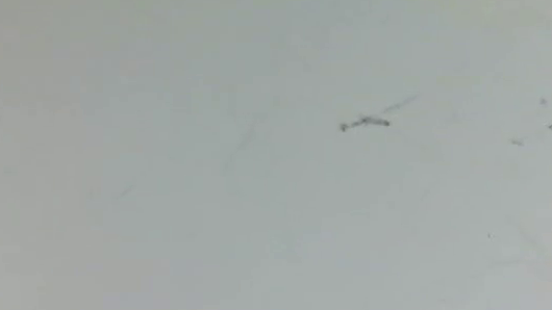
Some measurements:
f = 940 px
From where the picture was taken, point (348, 292) is about 315 millimeters away.
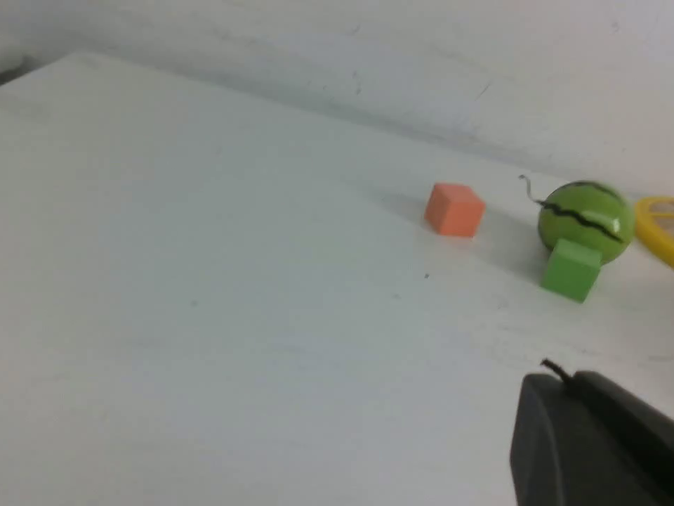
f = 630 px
From where the picture was taken, point (531, 284) is about 519 millimeters away.
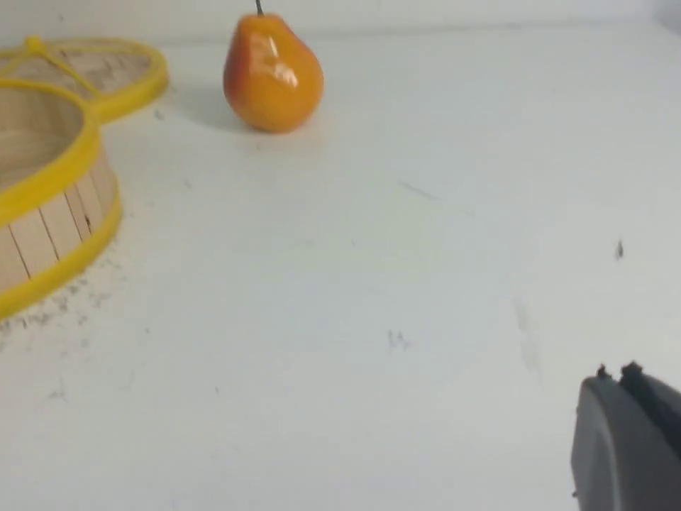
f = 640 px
From where the picture was taken, point (204, 365) is about 318 millimeters away.
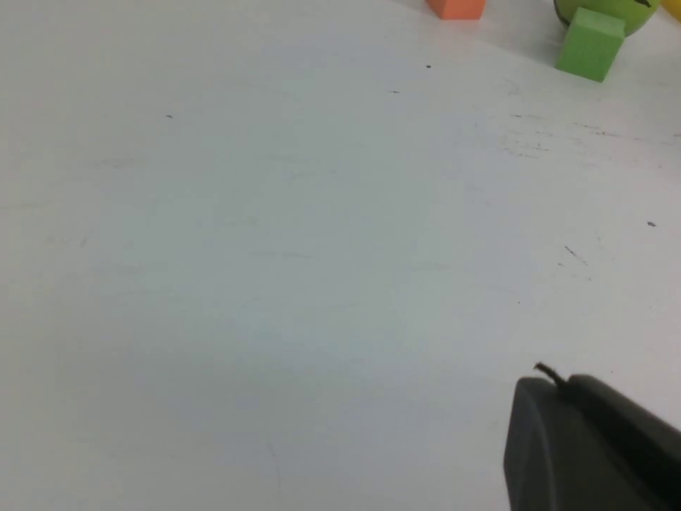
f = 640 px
From where the picture was taken, point (486, 75) is about 453 millimeters away.
